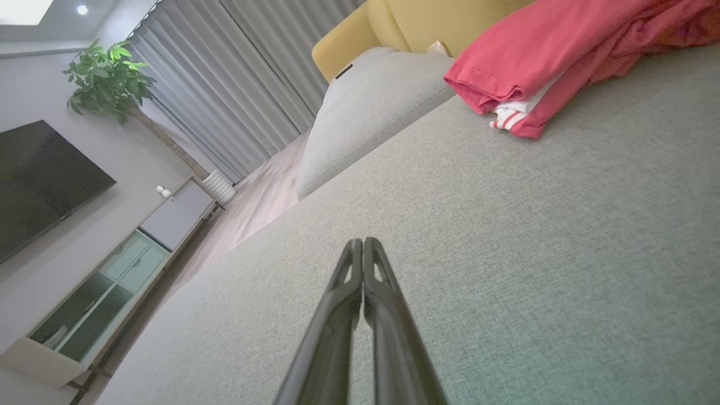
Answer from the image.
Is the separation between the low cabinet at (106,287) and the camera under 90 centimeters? no
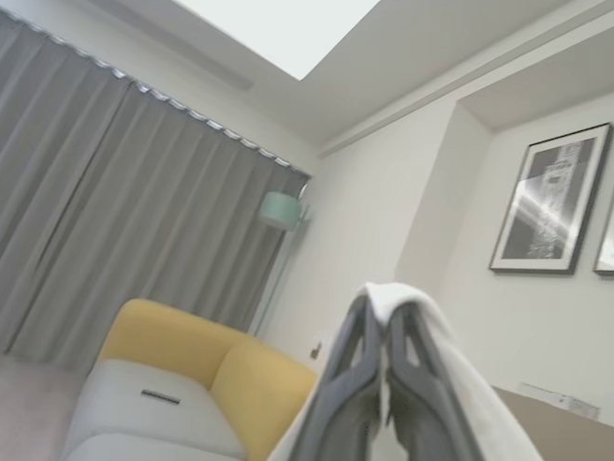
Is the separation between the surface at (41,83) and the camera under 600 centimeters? yes
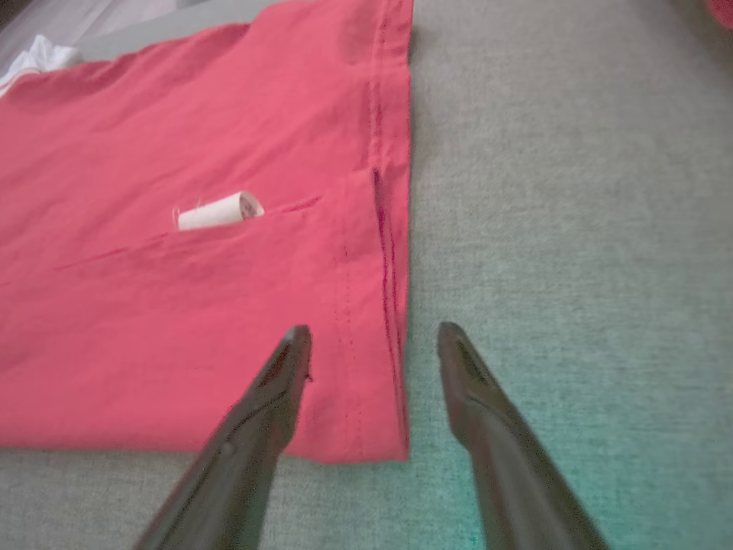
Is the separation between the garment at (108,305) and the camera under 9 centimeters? no
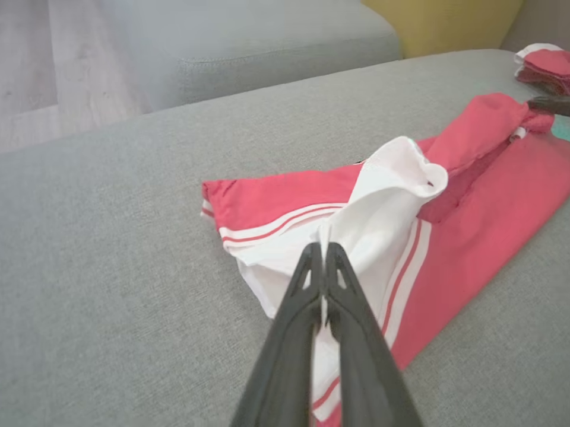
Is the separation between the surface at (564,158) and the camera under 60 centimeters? yes
